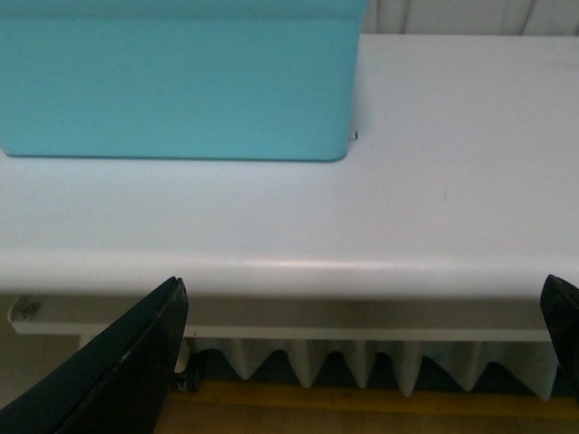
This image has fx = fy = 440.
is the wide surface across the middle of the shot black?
No, it's white.

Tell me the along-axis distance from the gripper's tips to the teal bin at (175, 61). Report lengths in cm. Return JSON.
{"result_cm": 19.7}

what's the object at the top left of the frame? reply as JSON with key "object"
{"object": "teal bin"}

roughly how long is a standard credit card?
About 8.6 cm

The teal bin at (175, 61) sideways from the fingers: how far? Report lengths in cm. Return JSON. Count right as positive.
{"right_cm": -9.6}

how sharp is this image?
It's rather soft and slightly blurry, with little fine detail.

